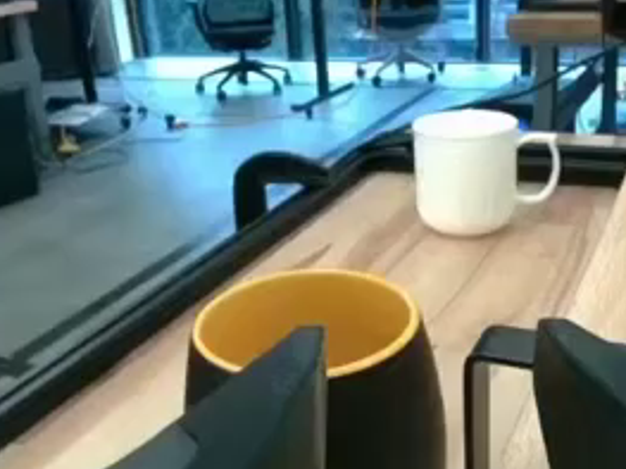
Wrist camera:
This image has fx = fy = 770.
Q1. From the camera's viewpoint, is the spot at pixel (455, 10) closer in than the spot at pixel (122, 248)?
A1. No.

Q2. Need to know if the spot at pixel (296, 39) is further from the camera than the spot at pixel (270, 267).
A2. Yes.

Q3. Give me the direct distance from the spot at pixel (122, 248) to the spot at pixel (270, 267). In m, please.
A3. 2.52

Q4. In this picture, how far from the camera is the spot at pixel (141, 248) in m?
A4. 3.03

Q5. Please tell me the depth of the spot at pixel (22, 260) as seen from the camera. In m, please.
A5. 3.01

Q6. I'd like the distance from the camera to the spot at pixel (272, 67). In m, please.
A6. 5.36

